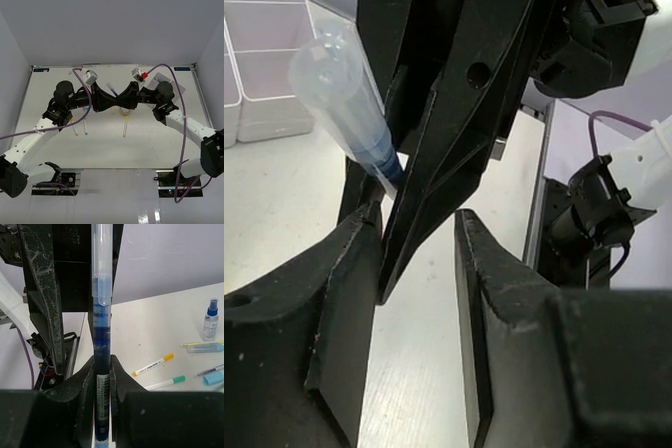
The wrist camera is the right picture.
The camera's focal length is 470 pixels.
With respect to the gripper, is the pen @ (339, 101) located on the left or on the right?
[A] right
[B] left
[B]

